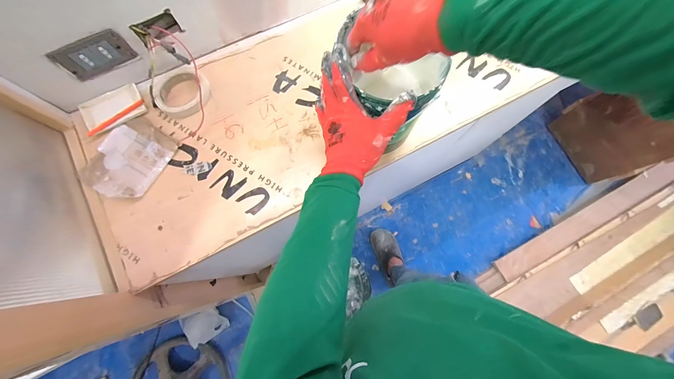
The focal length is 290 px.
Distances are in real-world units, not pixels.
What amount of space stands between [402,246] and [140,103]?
46.85 inches

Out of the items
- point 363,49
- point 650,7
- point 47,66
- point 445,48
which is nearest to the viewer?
point 650,7

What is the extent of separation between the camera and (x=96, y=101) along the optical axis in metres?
0.62

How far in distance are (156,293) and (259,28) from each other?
0.63 meters

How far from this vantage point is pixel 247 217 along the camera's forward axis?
1.882 ft

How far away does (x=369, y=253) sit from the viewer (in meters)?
1.44

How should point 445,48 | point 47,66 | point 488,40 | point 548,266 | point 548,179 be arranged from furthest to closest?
1. point 548,179
2. point 548,266
3. point 47,66
4. point 445,48
5. point 488,40

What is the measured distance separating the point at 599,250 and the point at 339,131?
5.140 feet

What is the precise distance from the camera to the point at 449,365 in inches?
9.15

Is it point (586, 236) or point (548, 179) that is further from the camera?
point (548, 179)

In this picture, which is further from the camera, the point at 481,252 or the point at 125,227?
the point at 481,252

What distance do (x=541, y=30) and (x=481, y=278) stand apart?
4.393 feet

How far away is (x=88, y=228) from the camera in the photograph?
1.850ft

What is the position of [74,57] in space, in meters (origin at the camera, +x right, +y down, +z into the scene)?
(-0.484, -0.244, 0.530)

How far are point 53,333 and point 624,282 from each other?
194.6 centimetres

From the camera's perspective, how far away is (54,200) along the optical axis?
0.55 meters

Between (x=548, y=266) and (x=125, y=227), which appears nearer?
(x=125, y=227)

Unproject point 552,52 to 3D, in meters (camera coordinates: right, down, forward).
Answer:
(0.179, -0.114, 0.239)

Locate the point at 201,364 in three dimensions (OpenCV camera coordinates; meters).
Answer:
(-0.599, 0.775, 1.270)

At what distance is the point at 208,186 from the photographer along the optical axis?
0.59m

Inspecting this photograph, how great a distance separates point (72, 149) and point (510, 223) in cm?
167.3

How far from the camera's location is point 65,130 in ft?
2.00

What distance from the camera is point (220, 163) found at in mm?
602
